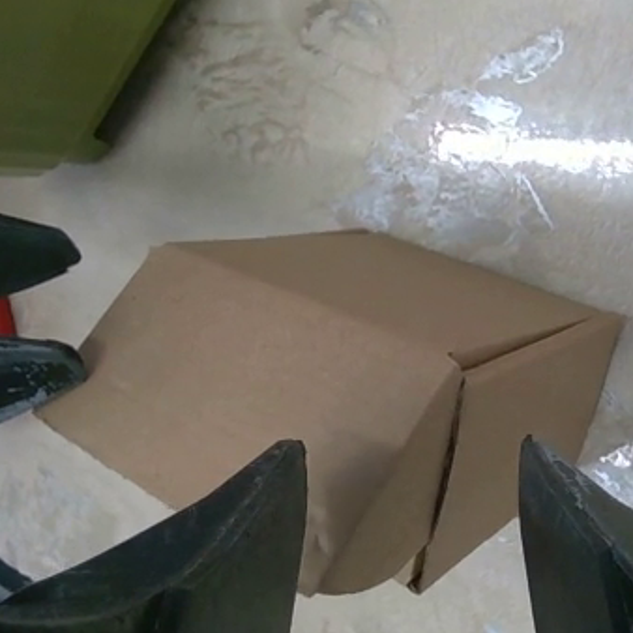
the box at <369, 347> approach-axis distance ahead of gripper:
0.03 m.
